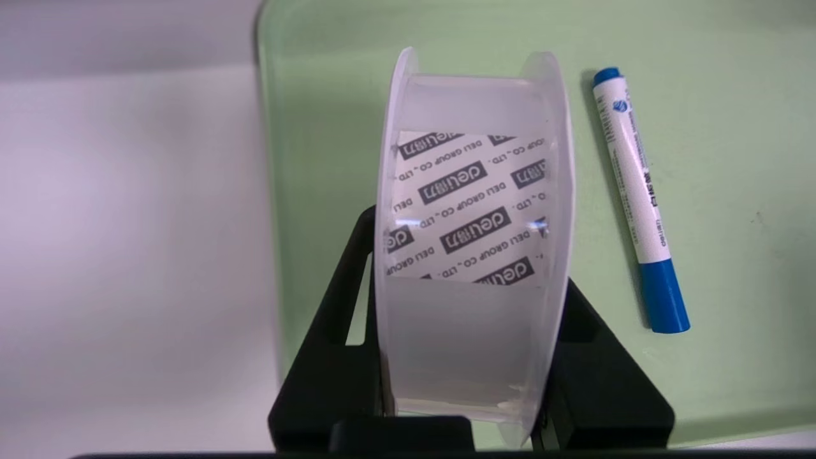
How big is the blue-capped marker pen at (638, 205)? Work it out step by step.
Physical size ≈ 14.5 cm
Edge pixels: (603, 69), (672, 333)
Apparent size = sqrt((672 - 603)^2 + (333 - 69)^2) = 273 px
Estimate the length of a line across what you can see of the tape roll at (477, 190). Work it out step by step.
Physical size ≈ 5.7 cm
Edge pixels: (375, 238), (569, 250)
Apparent size = sqrt((569 - 375)^2 + (250 - 238)^2) = 194 px
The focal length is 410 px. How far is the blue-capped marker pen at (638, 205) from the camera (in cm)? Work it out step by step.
Distance from the camera = focal length * physical size / apparent size = 410 * 14.5 / 273 = 21.8 cm
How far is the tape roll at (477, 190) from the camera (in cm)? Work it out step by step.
Distance from the camera = focal length * physical size / apparent size = 410 * 5.7 / 194 = 12.0 cm
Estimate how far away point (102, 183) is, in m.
0.214
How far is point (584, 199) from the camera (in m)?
0.230
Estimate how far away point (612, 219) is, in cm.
23.0
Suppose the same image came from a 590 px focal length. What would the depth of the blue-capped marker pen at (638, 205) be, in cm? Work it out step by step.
Distance from the camera = focal length * physical size / apparent size = 590 * 14.5 / 273 = 31.3 cm
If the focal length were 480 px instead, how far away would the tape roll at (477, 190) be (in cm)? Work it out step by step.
Distance from the camera = focal length * physical size / apparent size = 480 * 5.7 / 194 = 14.1 cm
